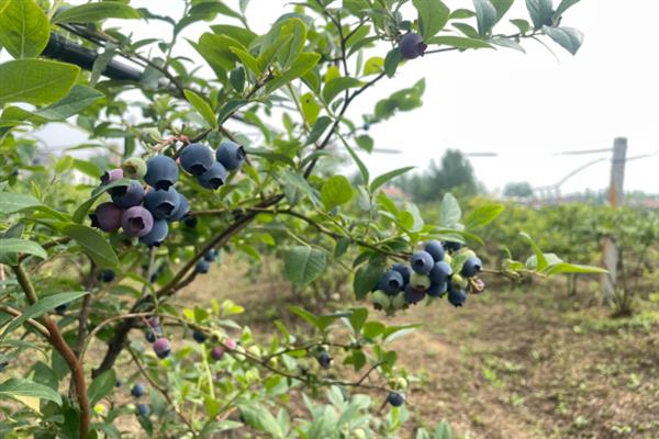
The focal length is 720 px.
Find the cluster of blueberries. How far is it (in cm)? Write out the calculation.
Position in the image: (162, 190)
Edges: (92, 226), (241, 146)
Apparent span = √((241 − 92)² + (226 − 146)²) = 169 px
Physical span ≈ 7.8 cm
Depth = focal length × physical span / apparent span = 720 × 7.8 / 169 = 33.2 cm
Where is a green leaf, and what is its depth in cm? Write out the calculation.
Position in the image: (70, 103)
Edges: (41, 116), (99, 91)
Apparent span = √((99 − 41)² + (116 − 91)²) = 63 px
Physical span ≈ 2.9 cm
Depth = focal length × physical span / apparent span = 720 × 2.9 / 63 = 33.1 cm
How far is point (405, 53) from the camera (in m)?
0.421
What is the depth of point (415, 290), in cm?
47.9
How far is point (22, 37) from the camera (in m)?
0.298
